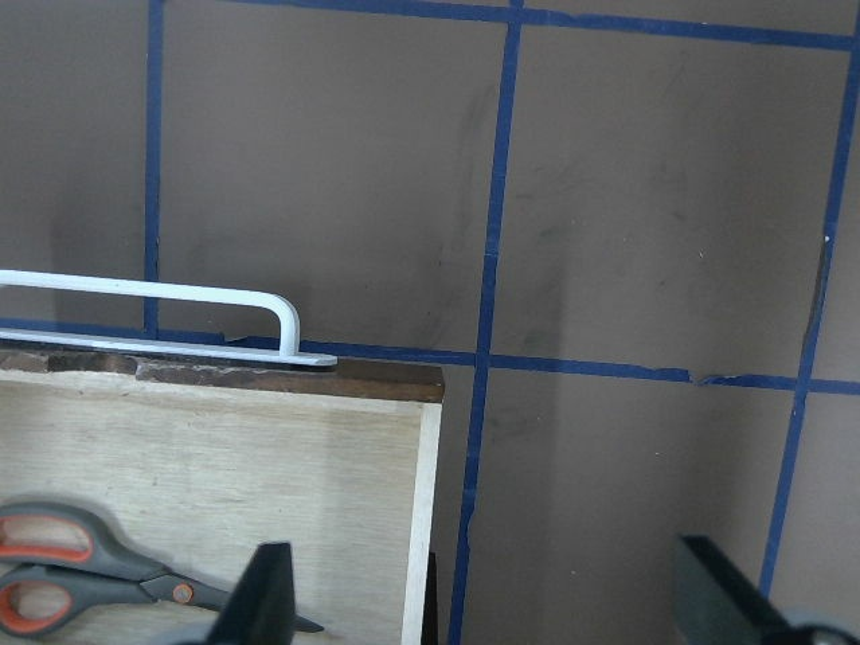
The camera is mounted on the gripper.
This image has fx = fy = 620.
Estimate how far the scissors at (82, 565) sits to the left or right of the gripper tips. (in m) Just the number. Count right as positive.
-0.207

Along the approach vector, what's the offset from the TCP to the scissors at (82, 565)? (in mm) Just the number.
176

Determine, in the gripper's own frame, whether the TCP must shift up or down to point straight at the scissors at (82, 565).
down

